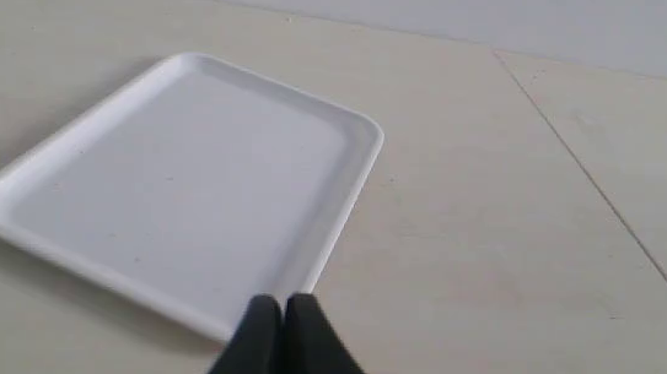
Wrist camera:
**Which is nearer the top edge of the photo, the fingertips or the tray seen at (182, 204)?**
The tray seen at (182, 204).

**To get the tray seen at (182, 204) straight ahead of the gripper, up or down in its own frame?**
Down.

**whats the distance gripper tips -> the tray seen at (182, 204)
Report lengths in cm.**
27.0 centimeters.

